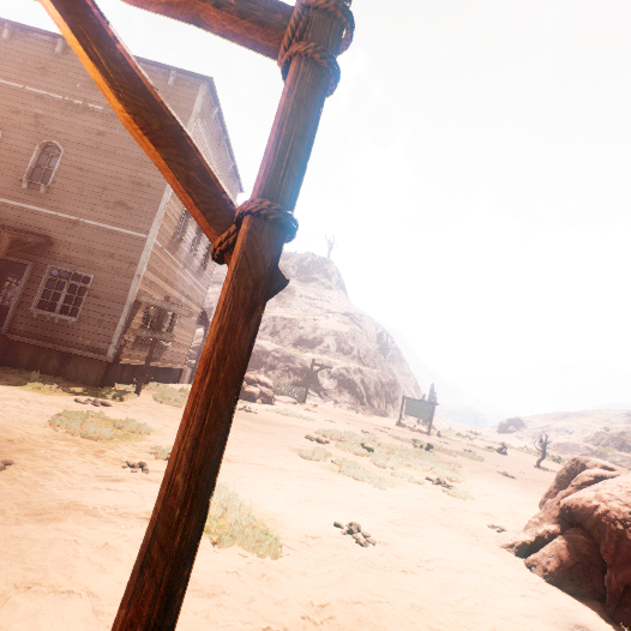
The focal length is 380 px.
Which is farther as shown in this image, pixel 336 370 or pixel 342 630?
pixel 336 370

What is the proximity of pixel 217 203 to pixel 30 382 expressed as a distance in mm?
11416

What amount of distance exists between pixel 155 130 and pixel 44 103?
1615cm

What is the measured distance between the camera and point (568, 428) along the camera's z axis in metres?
43.4

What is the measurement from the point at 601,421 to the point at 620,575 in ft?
187

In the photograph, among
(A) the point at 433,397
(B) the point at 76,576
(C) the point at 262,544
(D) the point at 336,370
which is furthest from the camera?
(A) the point at 433,397

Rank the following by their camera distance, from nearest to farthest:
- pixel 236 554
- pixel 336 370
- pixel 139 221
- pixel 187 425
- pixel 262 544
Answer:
pixel 187 425 < pixel 236 554 < pixel 262 544 < pixel 139 221 < pixel 336 370

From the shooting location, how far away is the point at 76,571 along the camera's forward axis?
3.01 metres

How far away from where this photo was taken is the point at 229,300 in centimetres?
122

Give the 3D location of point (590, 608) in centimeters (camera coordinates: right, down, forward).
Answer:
(314, 334, 424)

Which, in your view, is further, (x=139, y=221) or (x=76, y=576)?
(x=139, y=221)

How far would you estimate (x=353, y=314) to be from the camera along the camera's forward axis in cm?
4836

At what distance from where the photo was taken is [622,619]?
158 inches

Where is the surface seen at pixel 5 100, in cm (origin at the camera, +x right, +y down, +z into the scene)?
(-1032, -722, 1339)

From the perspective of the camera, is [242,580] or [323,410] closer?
[242,580]

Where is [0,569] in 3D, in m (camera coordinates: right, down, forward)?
(-2.22, 1.79, 2.89)

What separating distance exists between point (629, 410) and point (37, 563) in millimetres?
65761

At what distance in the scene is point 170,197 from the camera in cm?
1343

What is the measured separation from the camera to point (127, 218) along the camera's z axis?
12.9 m

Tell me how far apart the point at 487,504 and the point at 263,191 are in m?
9.55

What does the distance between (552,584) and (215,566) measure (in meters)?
4.22

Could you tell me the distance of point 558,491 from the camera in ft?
20.7

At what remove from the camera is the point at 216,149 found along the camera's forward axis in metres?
16.6
